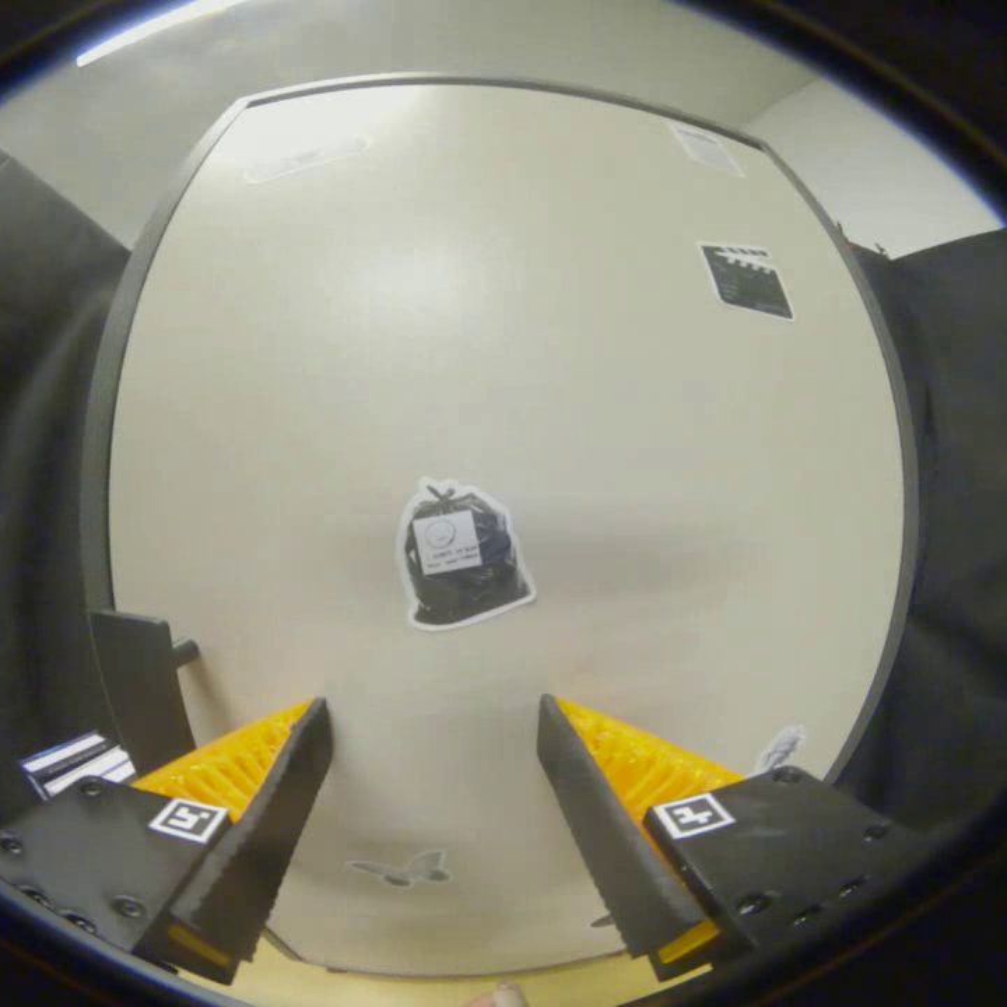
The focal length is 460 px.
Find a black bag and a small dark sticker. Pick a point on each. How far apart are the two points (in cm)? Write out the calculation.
Black bag: at (458, 592), depth ≈ 15.7 cm
Small dark sticker: at (750, 288), depth ≈ 15.6 cm
Offset in the image plane ≈ 21.1 cm
Depth offset = 15.7 − 15.6 = 0.1 cm
Straight-line distance = √(offset in the image plane² + depth offset²) = √(21.1² + 0.1²) = 21.1 cm
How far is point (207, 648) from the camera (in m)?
0.162
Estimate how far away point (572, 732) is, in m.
0.123
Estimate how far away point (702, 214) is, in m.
0.159
